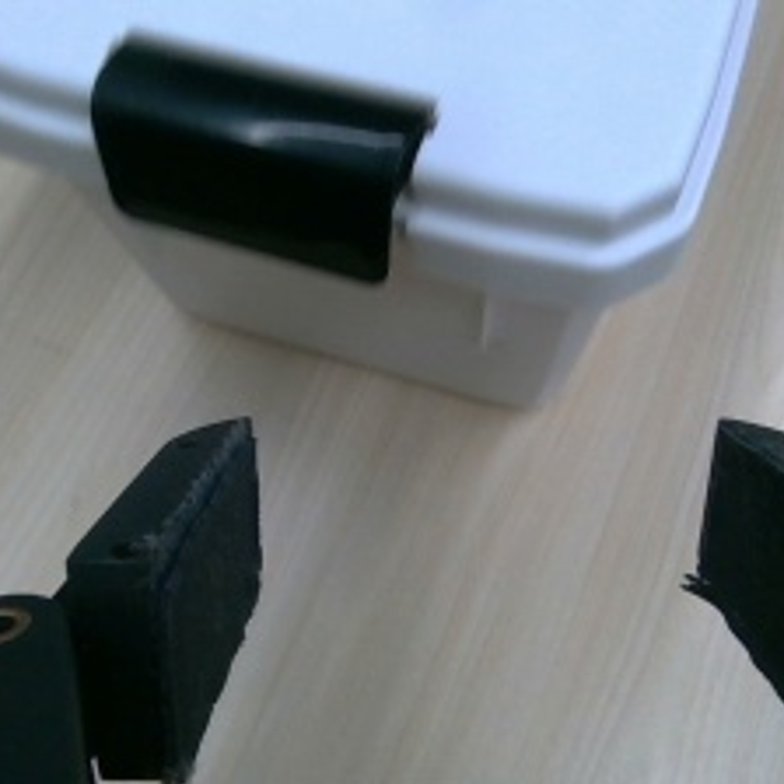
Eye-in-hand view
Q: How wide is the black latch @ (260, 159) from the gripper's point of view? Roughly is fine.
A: 3 centimetres
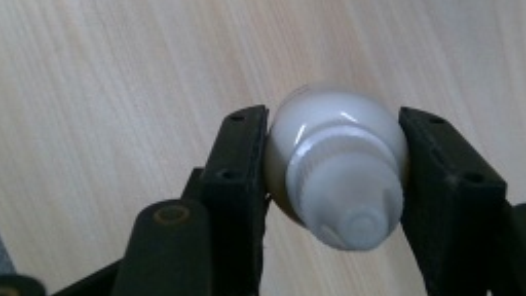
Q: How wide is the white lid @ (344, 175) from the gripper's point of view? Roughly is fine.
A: 2 centimetres
